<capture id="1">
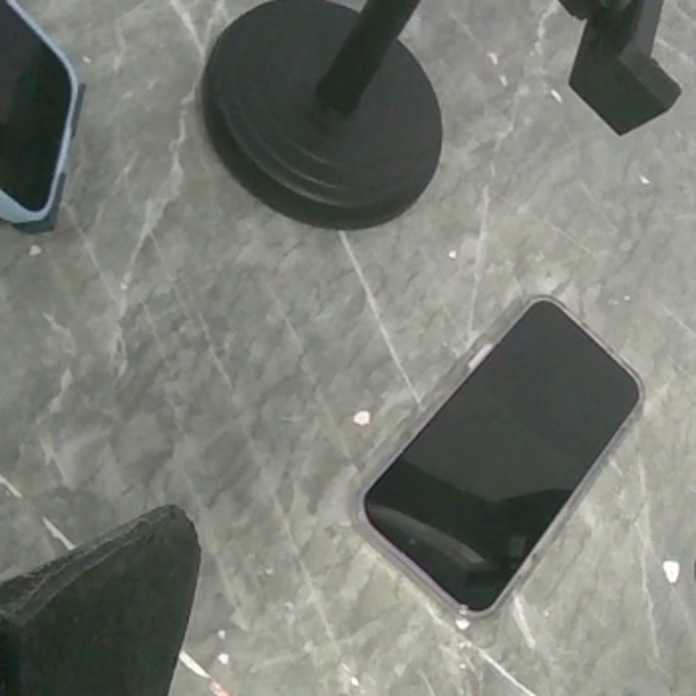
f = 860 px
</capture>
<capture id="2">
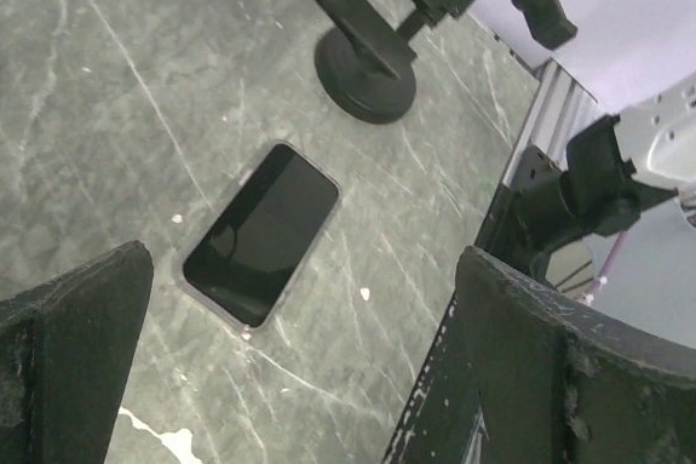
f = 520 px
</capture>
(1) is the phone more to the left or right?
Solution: Left.
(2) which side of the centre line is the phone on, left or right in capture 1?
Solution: Right.
